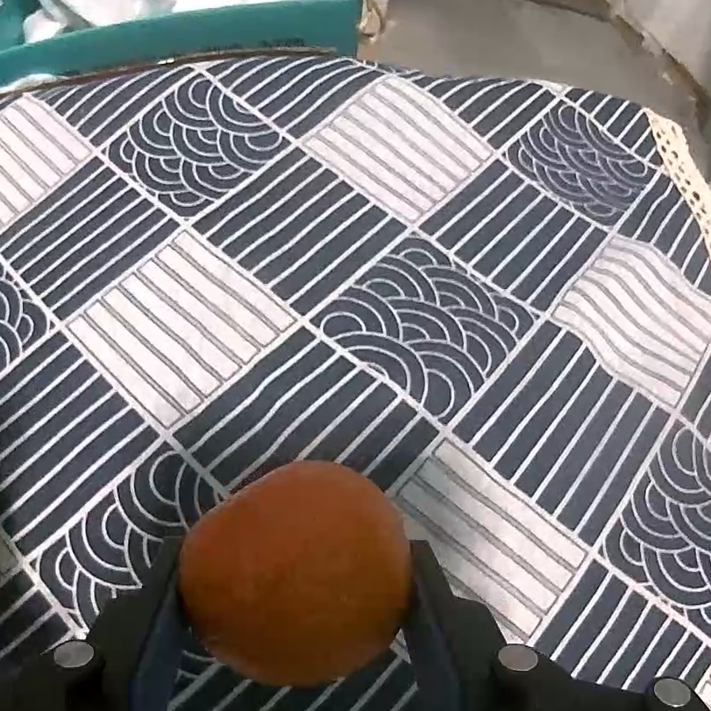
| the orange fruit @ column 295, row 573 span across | 0.046 metres |
